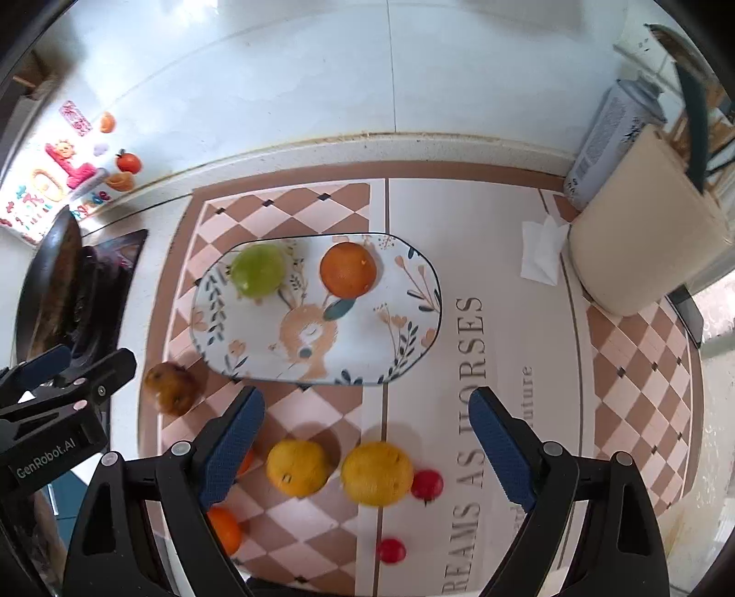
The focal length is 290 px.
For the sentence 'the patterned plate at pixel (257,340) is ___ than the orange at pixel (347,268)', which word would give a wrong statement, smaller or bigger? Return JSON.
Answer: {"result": "smaller"}
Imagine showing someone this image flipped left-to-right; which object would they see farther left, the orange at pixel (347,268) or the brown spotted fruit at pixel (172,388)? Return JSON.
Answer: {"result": "the orange"}
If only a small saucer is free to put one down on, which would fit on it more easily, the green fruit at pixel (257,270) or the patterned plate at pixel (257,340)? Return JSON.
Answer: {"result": "the green fruit"}
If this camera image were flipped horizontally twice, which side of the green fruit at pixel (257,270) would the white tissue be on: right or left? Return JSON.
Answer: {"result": "right"}
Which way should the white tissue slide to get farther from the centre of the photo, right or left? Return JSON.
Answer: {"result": "right"}
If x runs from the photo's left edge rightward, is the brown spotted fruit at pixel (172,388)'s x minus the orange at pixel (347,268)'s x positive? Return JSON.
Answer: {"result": "no"}
